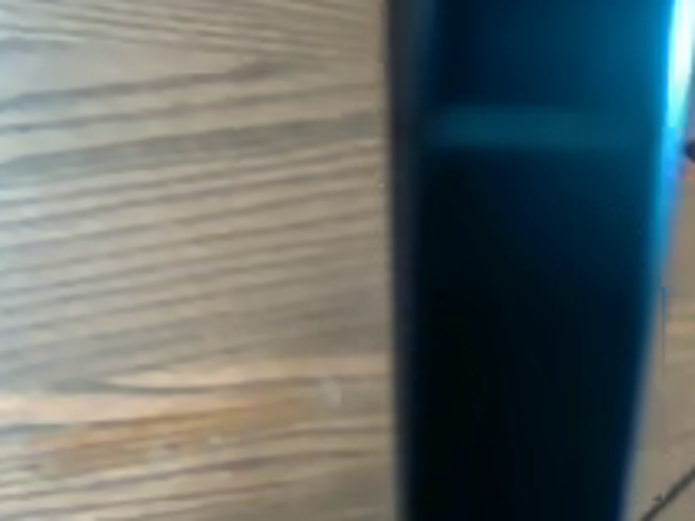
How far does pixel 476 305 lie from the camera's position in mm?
47

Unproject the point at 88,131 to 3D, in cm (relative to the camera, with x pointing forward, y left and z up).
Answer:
(39.3, 9.0, 4.5)

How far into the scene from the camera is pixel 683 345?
24.15 inches

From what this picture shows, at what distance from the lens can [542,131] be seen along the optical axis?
0.142 feet

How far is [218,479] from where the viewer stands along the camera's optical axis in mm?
429

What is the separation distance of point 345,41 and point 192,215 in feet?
0.340

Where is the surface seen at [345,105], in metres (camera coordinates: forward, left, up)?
(0.461, -0.001, 0.066)

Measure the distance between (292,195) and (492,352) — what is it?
0.400m

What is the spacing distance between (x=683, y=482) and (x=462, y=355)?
2.006ft

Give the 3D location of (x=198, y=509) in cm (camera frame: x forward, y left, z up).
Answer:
(42.3, 5.5, -9.5)

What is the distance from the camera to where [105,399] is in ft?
1.309

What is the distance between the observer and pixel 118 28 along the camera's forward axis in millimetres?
399

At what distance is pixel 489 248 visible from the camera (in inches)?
1.81

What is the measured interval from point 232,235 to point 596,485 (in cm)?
38.2

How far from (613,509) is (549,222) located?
16 millimetres

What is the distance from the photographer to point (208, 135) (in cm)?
42.2

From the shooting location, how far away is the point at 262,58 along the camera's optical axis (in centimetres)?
43.6
